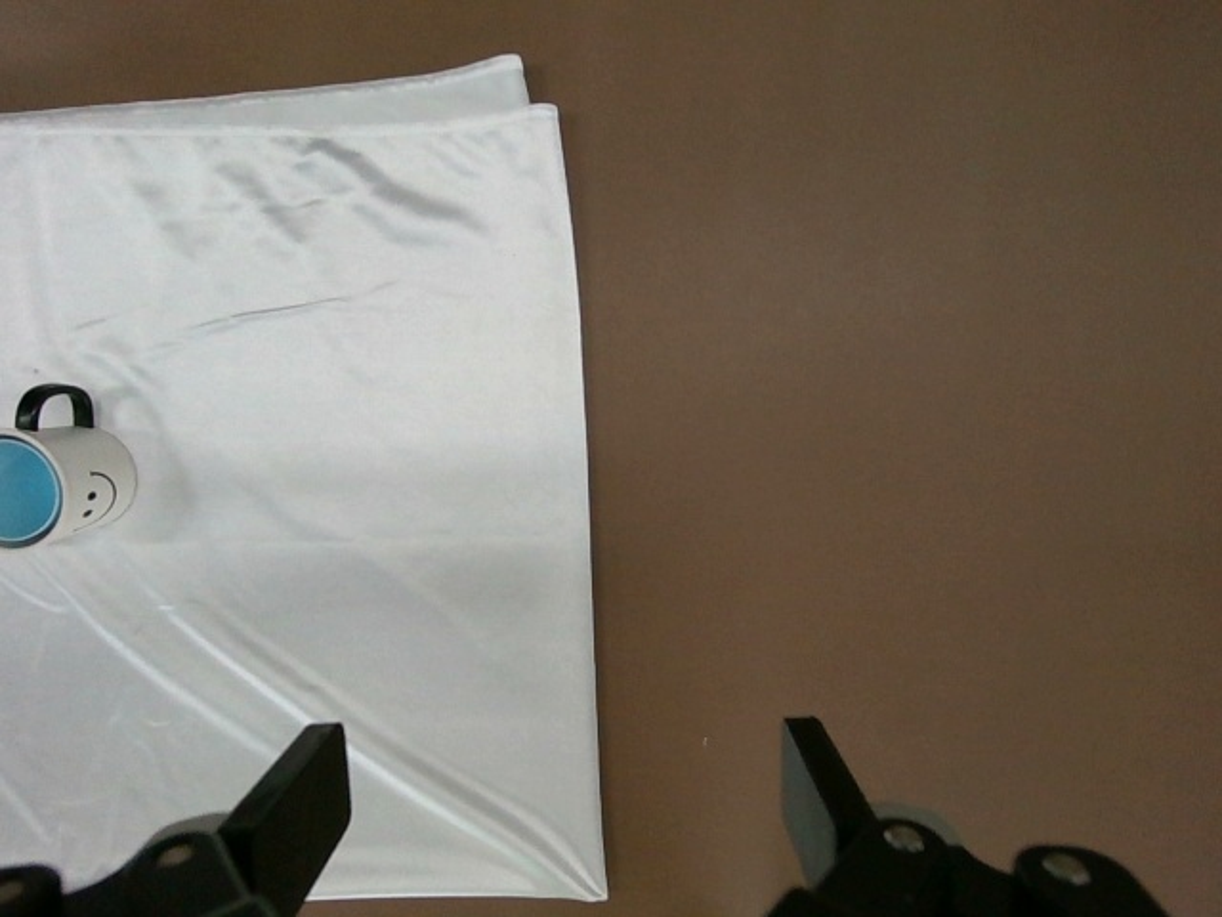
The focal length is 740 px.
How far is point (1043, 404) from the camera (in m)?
0.59
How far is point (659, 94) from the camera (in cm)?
57.2
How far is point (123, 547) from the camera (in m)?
0.64
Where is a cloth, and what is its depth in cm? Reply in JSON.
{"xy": [344, 383], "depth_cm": 61.4}
